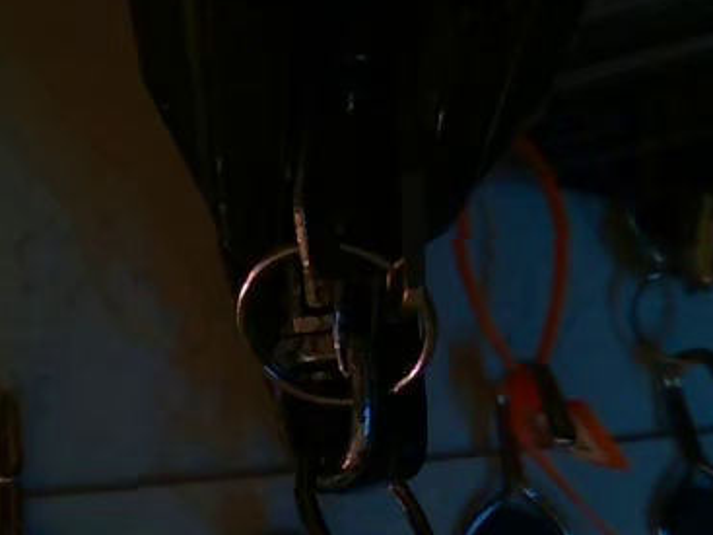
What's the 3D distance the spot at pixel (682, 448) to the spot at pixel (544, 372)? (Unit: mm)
40 mm
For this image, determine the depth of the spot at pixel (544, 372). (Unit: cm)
13.8 cm
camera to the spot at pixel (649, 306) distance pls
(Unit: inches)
6.4 in
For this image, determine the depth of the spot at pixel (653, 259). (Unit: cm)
16.4 cm
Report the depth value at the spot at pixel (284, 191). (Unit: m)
0.081 m
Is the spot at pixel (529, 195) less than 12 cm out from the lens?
No
